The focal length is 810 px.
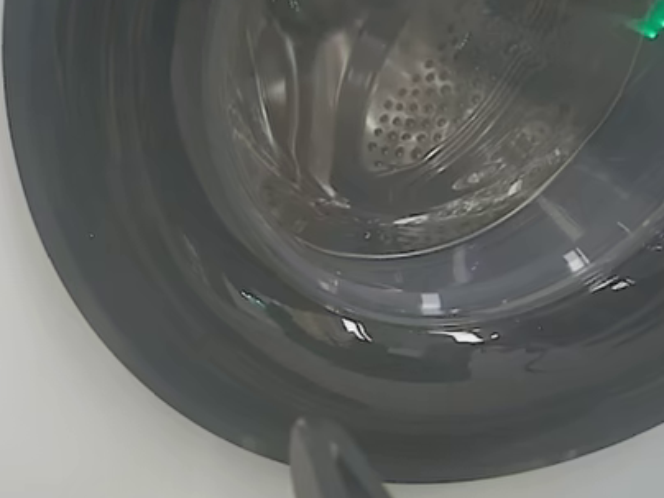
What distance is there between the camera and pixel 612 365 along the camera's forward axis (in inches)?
20.57

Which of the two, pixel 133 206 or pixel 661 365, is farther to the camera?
pixel 661 365

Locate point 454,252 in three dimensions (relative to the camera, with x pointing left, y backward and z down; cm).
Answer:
(-7.6, -55.6, 0.5)

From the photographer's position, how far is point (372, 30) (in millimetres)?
481

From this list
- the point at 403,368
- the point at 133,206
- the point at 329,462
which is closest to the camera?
the point at 329,462

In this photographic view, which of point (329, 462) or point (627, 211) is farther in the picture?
point (627, 211)

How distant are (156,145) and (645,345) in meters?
0.314

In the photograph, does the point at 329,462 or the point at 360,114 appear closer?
the point at 329,462

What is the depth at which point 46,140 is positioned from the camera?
0.383 m

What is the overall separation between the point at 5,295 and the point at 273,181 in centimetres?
17.1

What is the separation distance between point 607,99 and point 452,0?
0.391 feet

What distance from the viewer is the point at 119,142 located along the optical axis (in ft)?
1.321

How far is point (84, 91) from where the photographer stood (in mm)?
383

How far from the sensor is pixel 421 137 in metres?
0.524

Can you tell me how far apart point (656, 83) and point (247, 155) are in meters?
0.244

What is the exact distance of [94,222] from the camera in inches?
16.01

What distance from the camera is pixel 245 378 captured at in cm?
46.7

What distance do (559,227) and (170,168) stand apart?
261mm

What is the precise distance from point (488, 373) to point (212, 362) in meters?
0.170

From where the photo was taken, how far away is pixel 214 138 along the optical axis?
45.1cm

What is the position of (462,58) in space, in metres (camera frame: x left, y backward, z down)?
(-0.072, -0.509, -0.107)

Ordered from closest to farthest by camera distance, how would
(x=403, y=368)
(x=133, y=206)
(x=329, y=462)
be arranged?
(x=329, y=462), (x=133, y=206), (x=403, y=368)

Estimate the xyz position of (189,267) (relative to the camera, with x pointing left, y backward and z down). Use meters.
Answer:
(0.078, -0.441, 0.011)
